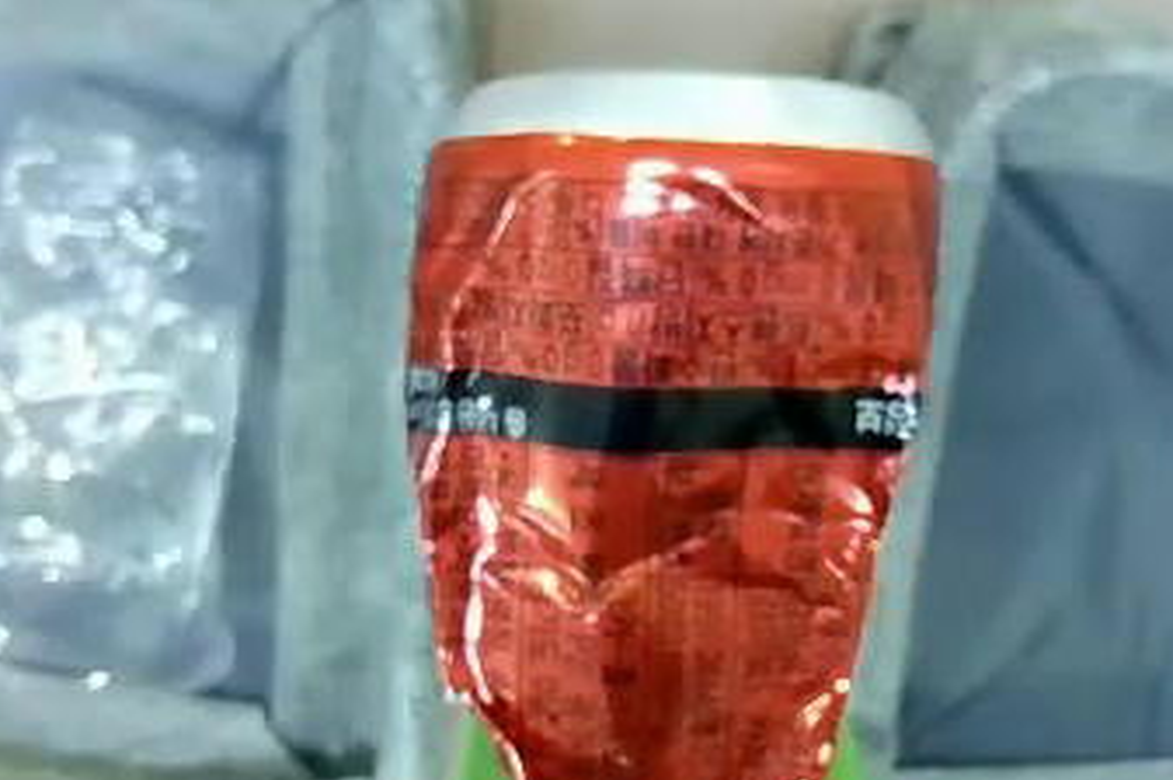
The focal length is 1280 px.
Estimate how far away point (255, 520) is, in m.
0.295
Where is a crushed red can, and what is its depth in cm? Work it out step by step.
Pixel: (663, 666)
Opposite edges: (431, 620), (855, 651)
Span in pixels = sqrt((855 - 431)^2 + (651 - 620)^2) = 425 px
True span ≈ 3.7 cm
Depth = focal length * true span / span in pixels = 1280 * 3.7 / 425 = 11.1 cm
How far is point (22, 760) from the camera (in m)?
0.306
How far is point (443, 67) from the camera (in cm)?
19.4
